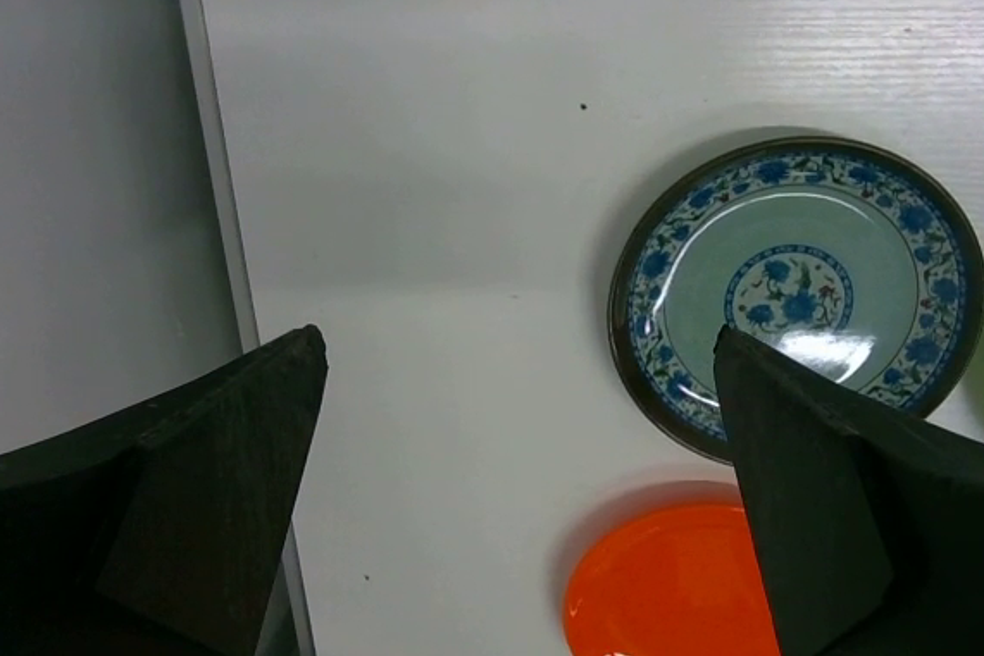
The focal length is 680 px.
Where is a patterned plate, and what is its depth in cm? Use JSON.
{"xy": [819, 243], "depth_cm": 27.8}
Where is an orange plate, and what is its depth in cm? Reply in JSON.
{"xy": [666, 596], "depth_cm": 34.8}
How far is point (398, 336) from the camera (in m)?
0.318
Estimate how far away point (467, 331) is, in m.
0.313
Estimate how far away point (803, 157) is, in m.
0.260
